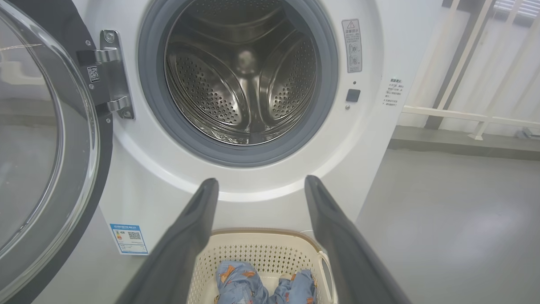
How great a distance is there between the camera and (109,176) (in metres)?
0.422

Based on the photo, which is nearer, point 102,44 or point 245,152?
point 102,44

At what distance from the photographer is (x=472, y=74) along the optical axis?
1.335m

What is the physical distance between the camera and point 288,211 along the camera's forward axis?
0.502 m

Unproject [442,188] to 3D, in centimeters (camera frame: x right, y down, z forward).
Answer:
(82.3, 17.2, 102.1)

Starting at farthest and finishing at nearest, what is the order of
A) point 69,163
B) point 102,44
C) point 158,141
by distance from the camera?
1. point 158,141
2. point 102,44
3. point 69,163

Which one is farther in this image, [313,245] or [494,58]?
[494,58]

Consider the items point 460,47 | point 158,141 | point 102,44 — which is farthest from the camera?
point 460,47

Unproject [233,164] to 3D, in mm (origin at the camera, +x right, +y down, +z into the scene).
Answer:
(-76, 28, 455)

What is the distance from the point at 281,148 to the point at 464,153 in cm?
156.9

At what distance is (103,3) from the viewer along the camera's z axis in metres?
0.307

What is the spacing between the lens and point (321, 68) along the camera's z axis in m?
0.379

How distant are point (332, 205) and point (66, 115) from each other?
1.062ft

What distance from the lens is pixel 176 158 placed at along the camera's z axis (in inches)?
17.26

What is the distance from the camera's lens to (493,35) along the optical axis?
1220 millimetres

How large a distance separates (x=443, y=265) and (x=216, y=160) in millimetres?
746

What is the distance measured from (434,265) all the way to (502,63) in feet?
4.686

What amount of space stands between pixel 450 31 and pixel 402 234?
1.235 m

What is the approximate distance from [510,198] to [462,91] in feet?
2.436

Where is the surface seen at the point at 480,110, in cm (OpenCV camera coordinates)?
(140.8, -27.9, 142.6)

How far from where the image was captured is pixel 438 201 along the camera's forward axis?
92.9 centimetres

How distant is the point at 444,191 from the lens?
1.002 meters

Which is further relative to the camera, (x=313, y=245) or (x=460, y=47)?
(x=460, y=47)
